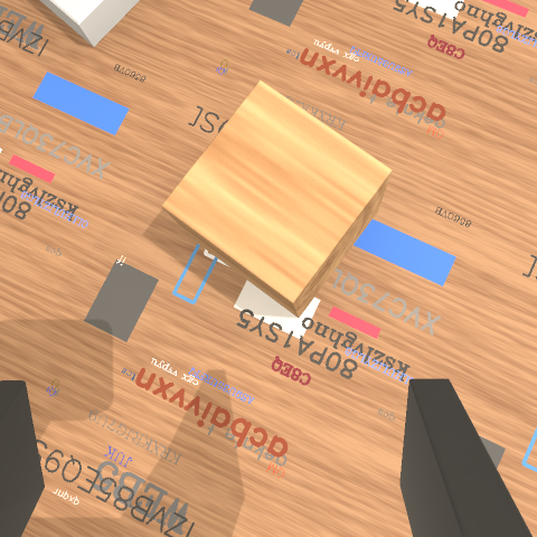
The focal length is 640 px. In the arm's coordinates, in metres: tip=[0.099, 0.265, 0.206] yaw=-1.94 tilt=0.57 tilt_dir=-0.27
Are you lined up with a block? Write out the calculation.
Block: at (279, 197)
Spot straight below the gripper: (279, 400)
Gap right in the image ≈ 0.004 m
Gap up in the image ≈ 0.071 m
Image right, in the arm's axes = (cos(yaw), sin(yaw)) = (cos(-1.94), sin(-1.94)) = (-0.361, -0.933)
Image up, in the arm's axes = (-sin(yaw), cos(yaw)) = (0.933, -0.361)
Move = gap right × image right + gap up × image up = 0.004 × (-0.361, -0.933) + 0.071 × (0.933, -0.361) = (0.065, -0.029) m
New position = tip + move = (0.099, 0.265) + (0.065, -0.029) = (0.164, 0.236) m
Distance to move = √(0.065² + (-0.029)²) = 0.071 m
Lined up (within 0.02 m)? 0.071 ≥ 0.02, so no
